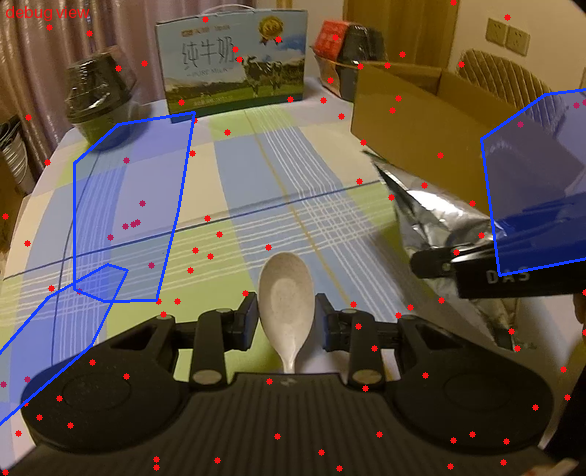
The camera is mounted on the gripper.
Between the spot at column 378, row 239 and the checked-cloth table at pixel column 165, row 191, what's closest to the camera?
The spot at column 378, row 239, it seems.
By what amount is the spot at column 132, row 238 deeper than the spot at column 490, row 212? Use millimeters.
About 41 mm further away.
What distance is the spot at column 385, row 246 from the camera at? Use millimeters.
273 mm or so.
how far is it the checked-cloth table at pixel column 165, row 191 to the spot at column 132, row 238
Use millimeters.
The distance is about 81 mm.
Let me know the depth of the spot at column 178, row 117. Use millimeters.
The spot at column 178, row 117 sits about 453 mm away.
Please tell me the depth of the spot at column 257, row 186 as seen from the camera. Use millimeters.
334 mm from the camera.
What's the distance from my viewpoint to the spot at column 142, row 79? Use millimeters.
1087 mm or so.
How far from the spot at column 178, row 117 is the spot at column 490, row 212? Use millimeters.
514 mm or so.
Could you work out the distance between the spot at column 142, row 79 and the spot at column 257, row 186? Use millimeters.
Straight line: 1256 mm.
